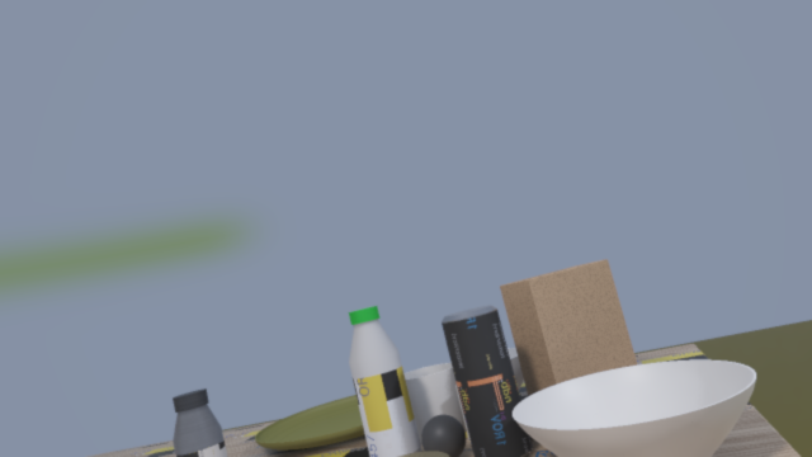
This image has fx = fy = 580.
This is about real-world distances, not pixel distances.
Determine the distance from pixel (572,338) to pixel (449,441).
approximately 15.7 centimeters
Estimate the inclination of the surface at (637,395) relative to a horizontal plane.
approximately 50°
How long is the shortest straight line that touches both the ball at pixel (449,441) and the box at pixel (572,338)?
approximately 7.7 centimeters
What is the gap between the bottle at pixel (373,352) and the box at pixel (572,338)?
approximately 11.7 centimeters
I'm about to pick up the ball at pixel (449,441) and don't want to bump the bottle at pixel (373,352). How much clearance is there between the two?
approximately 0.7 centimeters
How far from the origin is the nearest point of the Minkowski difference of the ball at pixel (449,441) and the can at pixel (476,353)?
approximately 1.0 centimeters
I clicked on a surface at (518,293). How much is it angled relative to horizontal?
approximately 90°
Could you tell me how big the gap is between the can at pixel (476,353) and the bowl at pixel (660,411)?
approximately 2.1 centimeters
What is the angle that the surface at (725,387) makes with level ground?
approximately 52°
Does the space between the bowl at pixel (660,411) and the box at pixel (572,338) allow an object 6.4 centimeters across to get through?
no
